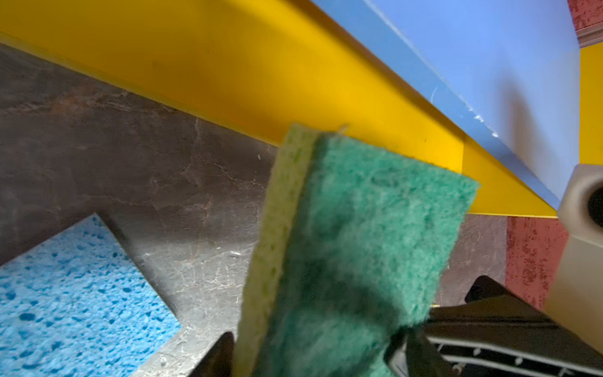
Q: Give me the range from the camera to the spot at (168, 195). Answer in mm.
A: ~175 mm
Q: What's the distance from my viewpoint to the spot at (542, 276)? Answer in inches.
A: ~21.4 in
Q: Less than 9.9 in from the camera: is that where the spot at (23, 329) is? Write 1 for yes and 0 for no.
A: 1
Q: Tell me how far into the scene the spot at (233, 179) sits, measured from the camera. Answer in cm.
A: ~20.0 cm
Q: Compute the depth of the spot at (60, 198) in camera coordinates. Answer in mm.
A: ~146 mm
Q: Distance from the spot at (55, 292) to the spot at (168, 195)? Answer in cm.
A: ~6.5 cm
